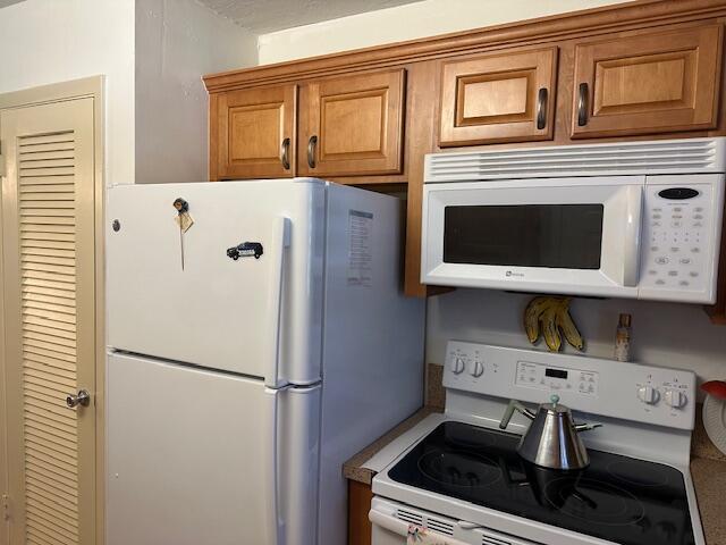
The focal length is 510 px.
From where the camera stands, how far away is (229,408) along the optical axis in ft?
4.43

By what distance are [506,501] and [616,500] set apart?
0.29m

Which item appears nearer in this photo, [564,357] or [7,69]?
[564,357]

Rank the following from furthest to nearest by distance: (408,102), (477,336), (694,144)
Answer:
(477,336)
(408,102)
(694,144)

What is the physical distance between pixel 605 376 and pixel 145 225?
1.47 m

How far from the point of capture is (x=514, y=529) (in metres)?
1.19

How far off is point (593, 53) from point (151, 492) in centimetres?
176

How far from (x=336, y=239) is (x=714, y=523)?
1128mm

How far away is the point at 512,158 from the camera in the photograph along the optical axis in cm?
142

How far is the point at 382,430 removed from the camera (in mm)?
1691

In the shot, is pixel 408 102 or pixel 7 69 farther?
pixel 7 69

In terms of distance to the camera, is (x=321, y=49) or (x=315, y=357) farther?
(x=321, y=49)

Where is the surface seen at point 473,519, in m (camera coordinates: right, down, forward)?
(0.27, 0.60, 1.24)

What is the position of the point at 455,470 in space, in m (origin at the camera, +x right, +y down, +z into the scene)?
(0.27, 0.57, 1.46)

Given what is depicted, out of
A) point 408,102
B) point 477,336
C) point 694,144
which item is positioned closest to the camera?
point 694,144

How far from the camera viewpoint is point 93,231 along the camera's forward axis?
1.78m

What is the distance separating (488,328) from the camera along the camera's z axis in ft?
6.15

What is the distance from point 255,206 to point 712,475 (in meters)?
1.47

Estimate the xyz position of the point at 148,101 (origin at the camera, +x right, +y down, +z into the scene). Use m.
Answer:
(-0.74, -0.59, 1.74)

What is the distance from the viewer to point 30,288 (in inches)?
78.2

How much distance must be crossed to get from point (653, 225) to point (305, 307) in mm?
887

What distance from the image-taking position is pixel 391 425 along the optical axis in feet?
5.74

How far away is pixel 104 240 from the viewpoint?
173 centimetres
